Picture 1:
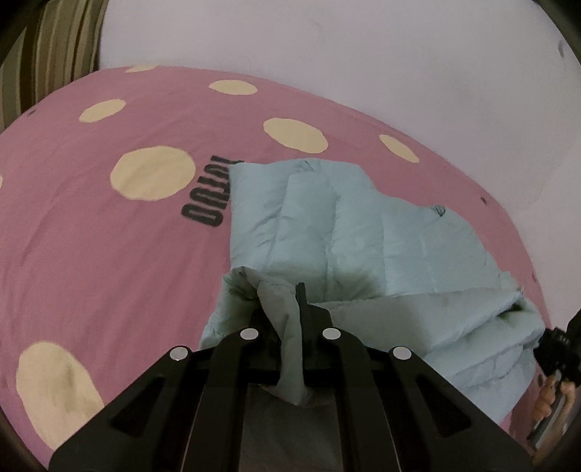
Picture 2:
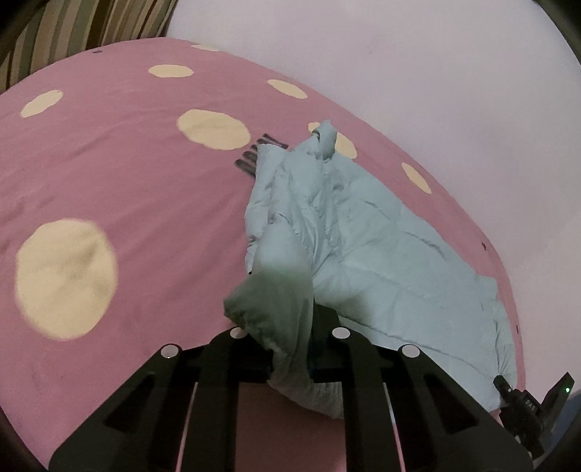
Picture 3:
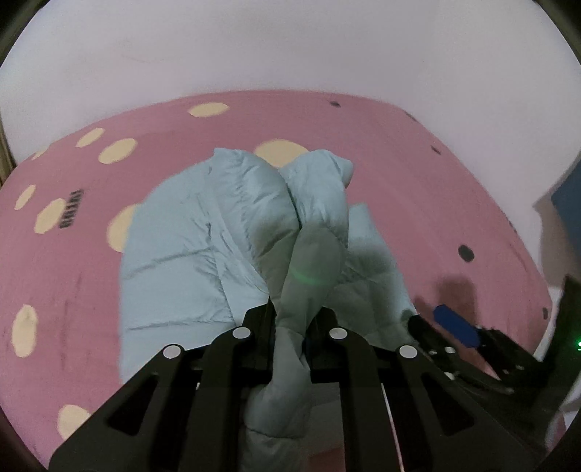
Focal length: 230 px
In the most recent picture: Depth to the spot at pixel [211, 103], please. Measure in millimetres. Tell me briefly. Looks like 541 mm.
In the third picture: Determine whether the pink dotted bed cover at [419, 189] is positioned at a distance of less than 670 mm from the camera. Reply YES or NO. YES
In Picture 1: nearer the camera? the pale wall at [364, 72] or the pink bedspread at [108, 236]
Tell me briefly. The pink bedspread is closer.
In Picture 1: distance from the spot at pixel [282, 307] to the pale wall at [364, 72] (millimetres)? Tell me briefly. Around 624 mm.
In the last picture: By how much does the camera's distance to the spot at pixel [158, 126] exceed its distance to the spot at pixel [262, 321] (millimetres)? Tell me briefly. Roughly 367 mm farther from the camera.
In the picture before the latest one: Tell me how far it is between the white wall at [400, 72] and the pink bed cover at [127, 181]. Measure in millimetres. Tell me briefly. ~694 mm
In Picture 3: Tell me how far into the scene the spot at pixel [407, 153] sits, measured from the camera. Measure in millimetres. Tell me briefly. It's about 502 mm away.
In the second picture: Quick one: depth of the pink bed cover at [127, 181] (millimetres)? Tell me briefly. 165 mm from the camera.
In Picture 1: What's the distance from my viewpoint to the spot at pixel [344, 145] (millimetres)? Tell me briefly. 362 mm, roughly.
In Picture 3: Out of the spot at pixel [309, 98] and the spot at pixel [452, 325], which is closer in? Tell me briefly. The spot at pixel [452, 325], by the look of it.
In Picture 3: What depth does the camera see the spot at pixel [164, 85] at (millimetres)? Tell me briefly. About 525 mm.
